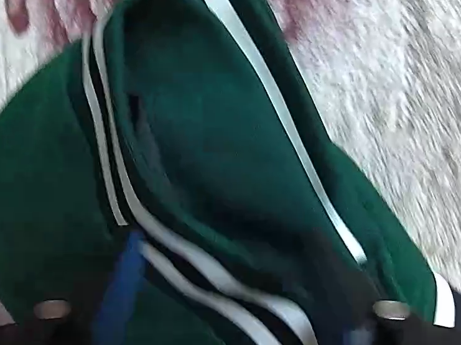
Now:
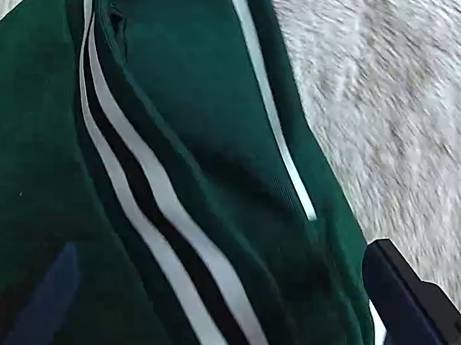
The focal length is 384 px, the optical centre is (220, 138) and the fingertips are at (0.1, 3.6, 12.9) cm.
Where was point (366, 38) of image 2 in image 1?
[412, 68]
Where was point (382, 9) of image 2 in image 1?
[424, 38]
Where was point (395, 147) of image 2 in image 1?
[450, 168]
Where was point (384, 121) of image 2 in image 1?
[437, 146]
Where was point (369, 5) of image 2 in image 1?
[411, 35]
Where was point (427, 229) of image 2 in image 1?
out of view
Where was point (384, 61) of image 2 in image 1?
[431, 88]
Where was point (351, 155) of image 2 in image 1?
[409, 182]
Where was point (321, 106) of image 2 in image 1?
[376, 139]
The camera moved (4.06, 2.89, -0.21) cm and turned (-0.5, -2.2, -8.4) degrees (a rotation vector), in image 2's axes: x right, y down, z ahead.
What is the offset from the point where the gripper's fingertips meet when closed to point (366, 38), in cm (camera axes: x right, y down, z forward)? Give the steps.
Match in image 1: (412, 68)
Lens distortion: too large to triangulate
Depth ≈ 19.0 cm
Right of the camera ≈ 7.8 cm
Down from the camera ≈ -5.3 cm
Offset = (right, down, depth) − fingertips = (7.8, -5.3, 19.0) − (0.1, 3.6, 12.9) = (7.7, -8.9, 6.1) cm
Would the fingertips close on that exact spot? no
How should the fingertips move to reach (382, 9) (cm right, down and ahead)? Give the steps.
Match in image 1: (424, 38)
Lens distortion: too large to triangulate
Depth ≈ 18.2 cm
Right of the camera ≈ 8.6 cm
Down from the camera ≈ -6.8 cm
Offset = (right, down, depth) − fingertips = (8.6, -6.8, 18.2) − (0.1, 3.6, 12.9) = (8.5, -10.4, 5.3) cm
Would the fingertips close on that exact spot? no
